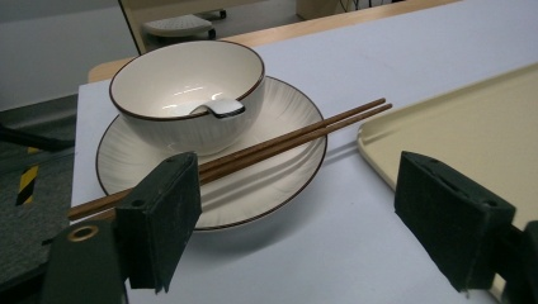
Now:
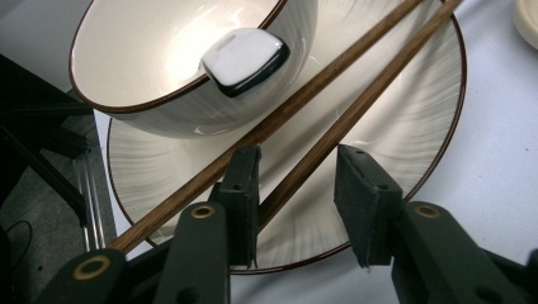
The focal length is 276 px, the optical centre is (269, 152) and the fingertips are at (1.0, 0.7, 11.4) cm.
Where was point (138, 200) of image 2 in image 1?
[113, 185]
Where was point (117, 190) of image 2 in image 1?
[100, 174]
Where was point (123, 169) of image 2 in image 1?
[106, 163]
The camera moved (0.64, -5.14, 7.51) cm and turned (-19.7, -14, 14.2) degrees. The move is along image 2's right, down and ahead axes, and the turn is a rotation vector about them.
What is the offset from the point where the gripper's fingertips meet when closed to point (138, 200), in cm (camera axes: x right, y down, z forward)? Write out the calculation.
Match in image 1: (113, 185)
Lens distortion: small
With the camera's turn undone = (113, 185) rotated by (19.7, 14, -14.2) degrees = (193, 117)
Parallax in y = 117 - 200 = -83 px
Pixels from centre = 117 - 152 = -35 px
Depth = (focal length · move down - pixels from centre · move ahead) / parallax = (276 · (-5.14) - (-35) · 7.51) / (-83) = (-1418.64 - (-262.85)) / (-83) = -1155.79 / (-83) = 13.9 cm
Right of the camera = (x - centre x) · depth / focal length = (138 - 269) · 13.9 / 276 = -6.6 cm
Down from the camera = (y - centre y) · depth / focal length = (200 - 152) · 13.9 / 276 = 2.4 cm
From the fingertips = (right, down, depth) - fingertips = (-6.6, 2.4, 13.9) - (1.0, 0.7, 11.4) = (-7.6, 1.7, 2.5) cm
Would closing now pinch that exact spot? no
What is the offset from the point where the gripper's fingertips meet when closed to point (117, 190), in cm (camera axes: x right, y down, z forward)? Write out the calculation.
Match in image 1: (100, 174)
Lens distortion: small
With the camera's turn undone = (100, 174) rotated by (19.7, 14, -14.2) degrees = (179, 110)
Parallax in y = 110 - 190 = -80 px
Pixels from centre = 110 - 152 = -42 px
Depth = (focal length · move down - pixels from centre · move ahead) / parallax = (276 · (-5.14) - (-42) · 7.51) / (-80) = (-1418.64 - (-315.42)) / (-80) = -1103.22 / (-80) = 13.8 cm
Right of the camera = (x - centre x) · depth / focal length = (117 - 269) · 13.8 / 276 = -7.6 cm
Down from the camera = (y - centre y) · depth / focal length = (190 - 152) · 13.8 / 276 = 1.9 cm
From the fingertips = (right, down, depth) - fingertips = (-7.6, 1.9, 13.8) - (1.0, 0.7, 11.4) = (-8.6, 1.2, 2.4) cm
Would closing now pinch that exact spot? no
